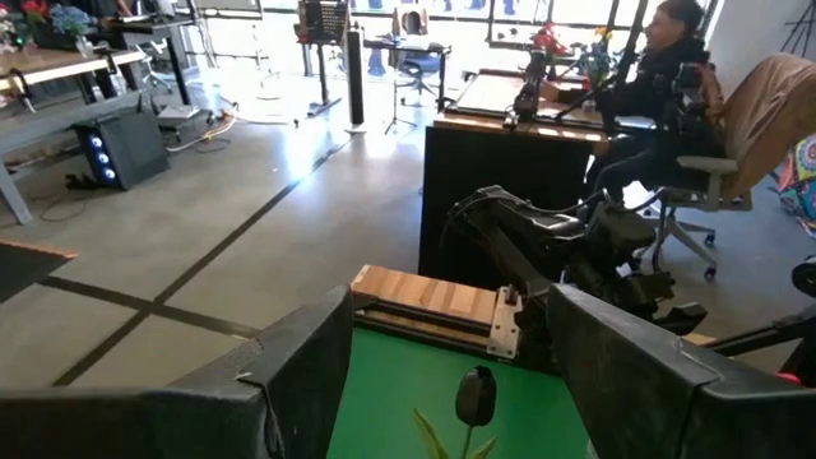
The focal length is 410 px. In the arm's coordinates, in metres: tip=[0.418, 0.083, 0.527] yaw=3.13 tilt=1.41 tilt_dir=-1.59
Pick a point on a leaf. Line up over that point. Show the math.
Leaf: at (429, 434)
Spot straight below the gripper: below the image
Gap right in the image ≈ 0.011 m
Gap up in the image ≈ 0.143 m
Image right, in the arm's axes = (cos(yaw), sin(yaw)) = (cos(3.13), sin(3.13)) = (-1.000, 0.012)
Image up, in the arm's axes = (-sin(yaw), cos(yaw)) = (-0.012, -1.000)
Move = gap right × image right + gap up × image up = 0.011 × (-1.000, 0.012) + 0.143 × (-0.012, -1.000) = (-0.013, -0.143) m
Target = tip + move = (0.418, 0.083) + (-0.013, -0.143) = (0.405, -0.060) m
Distance to move = √((-0.013)² + (-0.143)²) = 0.144 m
Already lined up (within 0.02 m)? 0.144 ≥ 0.02, so no
